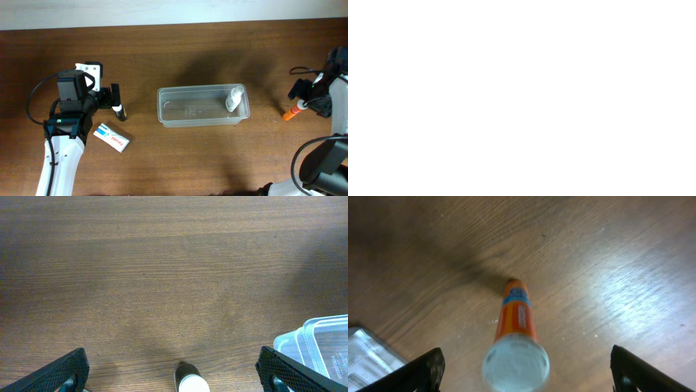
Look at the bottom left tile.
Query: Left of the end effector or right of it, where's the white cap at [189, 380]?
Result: Right
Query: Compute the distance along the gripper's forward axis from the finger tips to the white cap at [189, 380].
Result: Roughly 5.1 centimeters
